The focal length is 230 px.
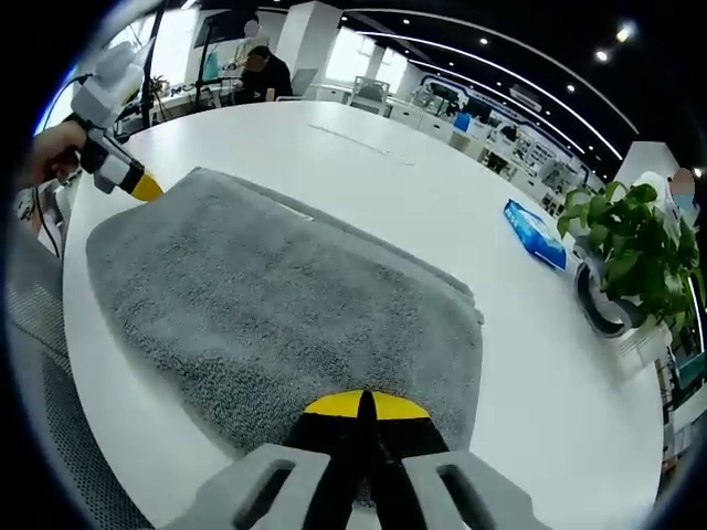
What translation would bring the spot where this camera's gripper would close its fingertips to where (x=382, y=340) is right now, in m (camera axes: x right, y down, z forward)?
(0.000, -0.021, 0.003)

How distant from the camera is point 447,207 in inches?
13.10

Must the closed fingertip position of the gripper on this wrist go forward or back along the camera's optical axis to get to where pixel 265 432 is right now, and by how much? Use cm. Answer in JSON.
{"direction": "back", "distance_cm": 4.3}

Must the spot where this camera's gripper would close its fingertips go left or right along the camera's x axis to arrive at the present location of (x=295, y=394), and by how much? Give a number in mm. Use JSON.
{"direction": "left", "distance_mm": 44}

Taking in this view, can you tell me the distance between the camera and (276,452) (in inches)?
2.15

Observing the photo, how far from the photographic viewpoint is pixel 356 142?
448 mm

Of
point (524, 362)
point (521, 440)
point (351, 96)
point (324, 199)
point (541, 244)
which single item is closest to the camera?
point (521, 440)

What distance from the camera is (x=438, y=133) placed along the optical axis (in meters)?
2.125

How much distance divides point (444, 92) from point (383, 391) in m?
6.300

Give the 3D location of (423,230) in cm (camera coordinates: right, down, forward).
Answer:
(7.1, -6.0, 26.1)

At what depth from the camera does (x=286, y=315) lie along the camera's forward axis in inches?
5.02

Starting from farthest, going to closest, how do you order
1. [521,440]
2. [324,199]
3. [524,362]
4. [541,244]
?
[541,244], [324,199], [524,362], [521,440]

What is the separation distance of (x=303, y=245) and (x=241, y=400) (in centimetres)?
12.2

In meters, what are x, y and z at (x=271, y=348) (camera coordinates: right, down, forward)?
(-0.047, 0.035, 0.111)

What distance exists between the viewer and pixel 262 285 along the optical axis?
136mm

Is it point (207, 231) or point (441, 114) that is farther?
point (441, 114)

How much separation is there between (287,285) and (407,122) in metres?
2.829

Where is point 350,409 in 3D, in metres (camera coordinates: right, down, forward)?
(-0.005, 0.052, 0.085)

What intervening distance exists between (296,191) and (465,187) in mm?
383

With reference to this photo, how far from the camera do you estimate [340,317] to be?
0.136 metres

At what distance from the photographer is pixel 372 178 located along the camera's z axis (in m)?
0.324

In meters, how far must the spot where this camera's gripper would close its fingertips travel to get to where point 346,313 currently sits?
0.044

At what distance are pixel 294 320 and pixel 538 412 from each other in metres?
0.215

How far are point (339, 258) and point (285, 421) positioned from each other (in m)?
0.118

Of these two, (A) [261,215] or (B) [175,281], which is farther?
(A) [261,215]

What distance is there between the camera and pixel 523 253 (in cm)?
32.2

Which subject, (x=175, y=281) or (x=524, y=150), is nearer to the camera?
(x=175, y=281)
